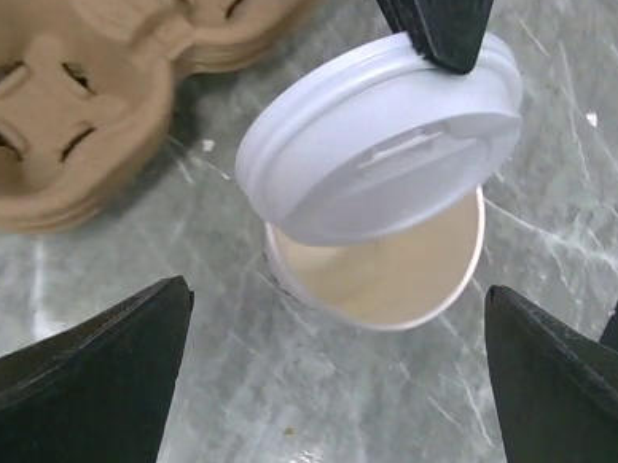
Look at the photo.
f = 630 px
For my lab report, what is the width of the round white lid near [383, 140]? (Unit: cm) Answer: A grasp on the round white lid near [383, 140] requires a jaw opening of about 8.1 cm.
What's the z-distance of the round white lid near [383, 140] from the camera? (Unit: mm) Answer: The round white lid near [383, 140] sits 149 mm from the camera.
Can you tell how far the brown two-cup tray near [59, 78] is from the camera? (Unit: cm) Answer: Relative to the camera, the brown two-cup tray near [59, 78] sits at a depth of 29.0 cm.
